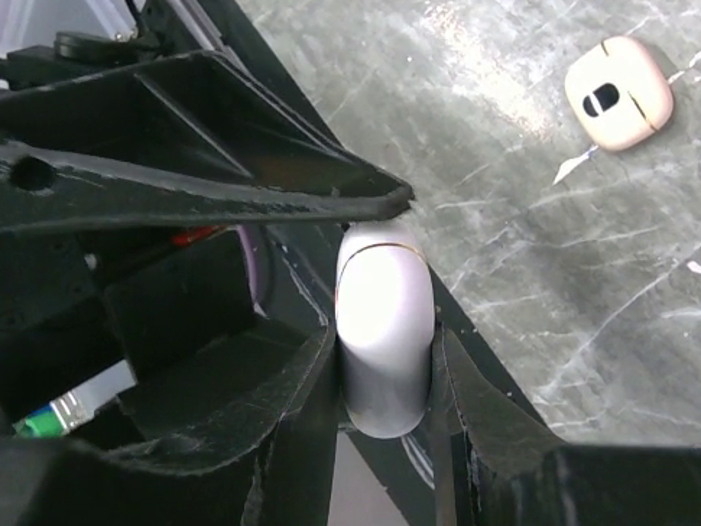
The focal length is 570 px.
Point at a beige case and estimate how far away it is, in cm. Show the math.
Position in the image: (619, 94)
Endpoints: (591, 50), (646, 137)
Apparent size = √((646 − 591)² + (137 − 50)²) = 103 px
Real size ≈ 5.2 cm
Depth = focal length × real size / apparent size = 570 × 5.2 / 103 = 28.8 cm
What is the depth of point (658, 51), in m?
0.291
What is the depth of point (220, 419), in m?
0.086
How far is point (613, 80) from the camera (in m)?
0.283
